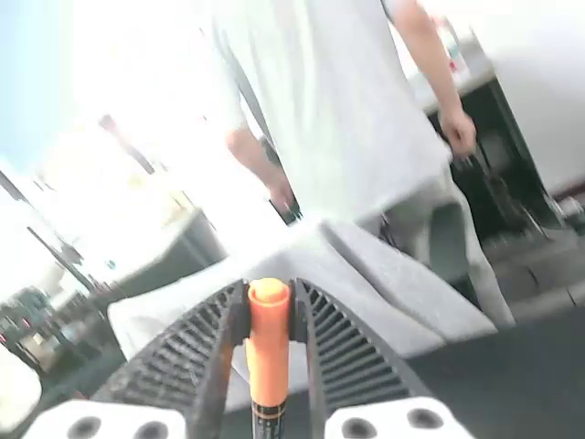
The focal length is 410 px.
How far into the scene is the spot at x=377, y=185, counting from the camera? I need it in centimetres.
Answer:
79.2 centimetres
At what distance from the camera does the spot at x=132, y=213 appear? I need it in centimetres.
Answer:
269.2 centimetres
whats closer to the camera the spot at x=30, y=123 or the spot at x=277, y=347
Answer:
the spot at x=277, y=347
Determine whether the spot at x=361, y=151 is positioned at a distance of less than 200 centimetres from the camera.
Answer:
yes
